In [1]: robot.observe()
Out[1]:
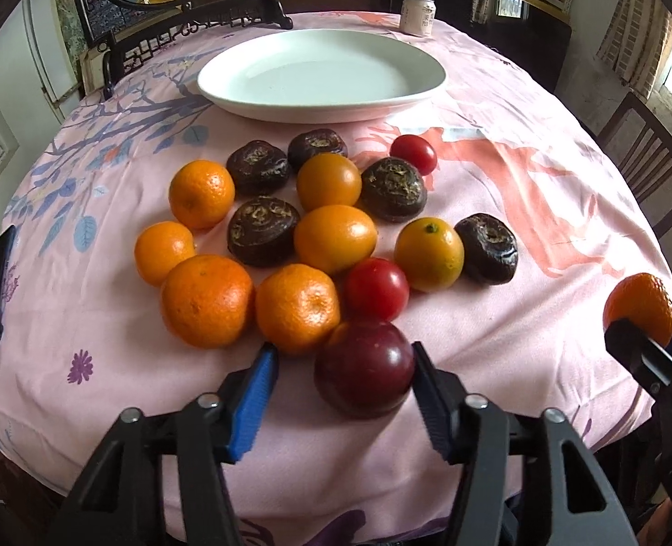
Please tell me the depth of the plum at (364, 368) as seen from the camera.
9.0 centimeters
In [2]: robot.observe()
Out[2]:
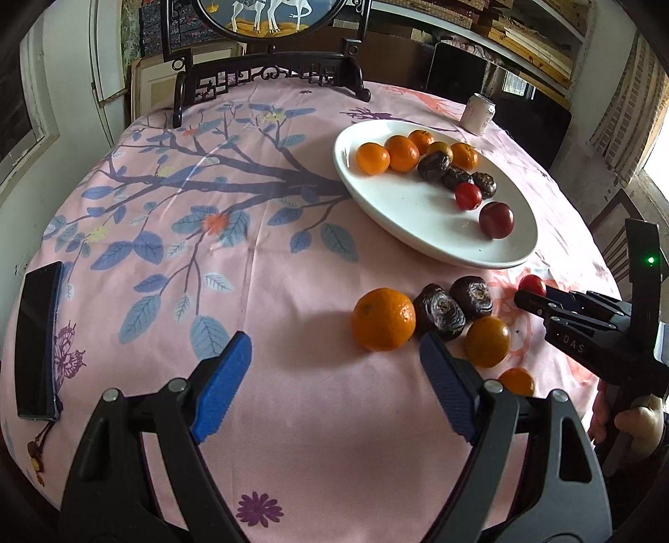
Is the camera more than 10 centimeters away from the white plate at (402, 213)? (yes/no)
yes
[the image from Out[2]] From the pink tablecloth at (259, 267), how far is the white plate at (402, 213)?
13.9 centimeters
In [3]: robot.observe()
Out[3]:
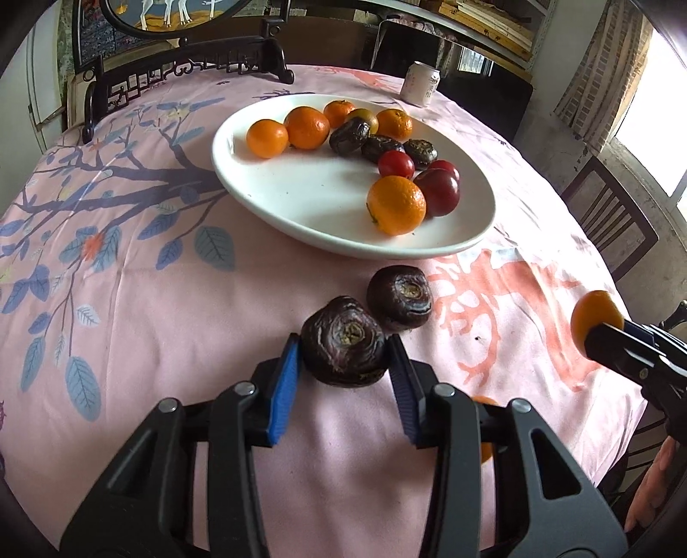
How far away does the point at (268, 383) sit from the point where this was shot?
8.2 centimeters
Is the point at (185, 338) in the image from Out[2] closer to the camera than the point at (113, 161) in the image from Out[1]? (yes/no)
yes
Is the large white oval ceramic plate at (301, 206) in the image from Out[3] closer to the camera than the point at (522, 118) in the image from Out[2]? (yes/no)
yes
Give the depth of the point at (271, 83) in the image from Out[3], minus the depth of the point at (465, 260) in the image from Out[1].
23.6 centimeters
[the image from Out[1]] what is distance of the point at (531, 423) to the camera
6.1 centimeters
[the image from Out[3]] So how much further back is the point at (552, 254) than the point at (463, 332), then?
7.9 centimeters
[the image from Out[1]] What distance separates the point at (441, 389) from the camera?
8.0 centimeters
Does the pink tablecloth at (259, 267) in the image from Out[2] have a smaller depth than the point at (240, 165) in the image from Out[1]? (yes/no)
no
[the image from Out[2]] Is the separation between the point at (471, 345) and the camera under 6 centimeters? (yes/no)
no
